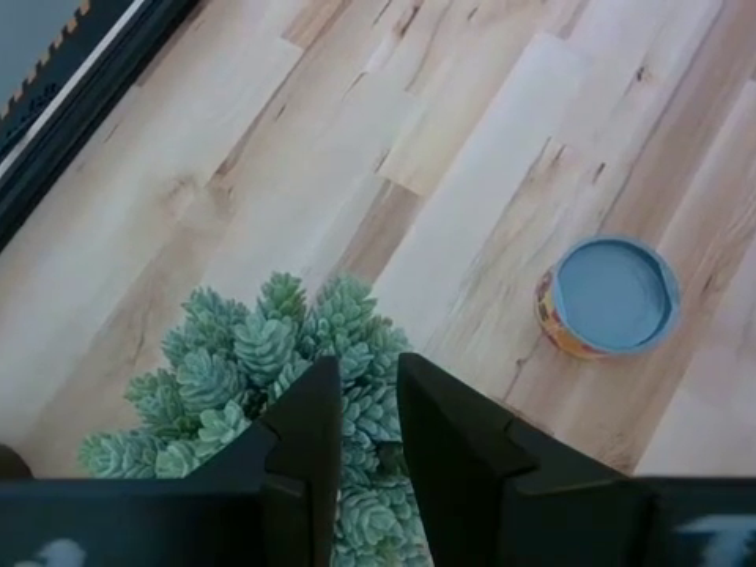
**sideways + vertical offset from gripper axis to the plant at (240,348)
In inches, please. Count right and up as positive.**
-1.5, -1.0

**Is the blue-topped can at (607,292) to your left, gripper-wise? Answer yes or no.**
No

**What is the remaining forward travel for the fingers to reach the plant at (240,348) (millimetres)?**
63

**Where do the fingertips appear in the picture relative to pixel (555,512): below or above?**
Above

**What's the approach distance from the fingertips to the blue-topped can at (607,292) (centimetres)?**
16.4

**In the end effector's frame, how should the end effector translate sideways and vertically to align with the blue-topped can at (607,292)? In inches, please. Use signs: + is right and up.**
5.8, -1.6

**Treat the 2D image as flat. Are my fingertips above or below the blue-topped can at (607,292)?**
Below

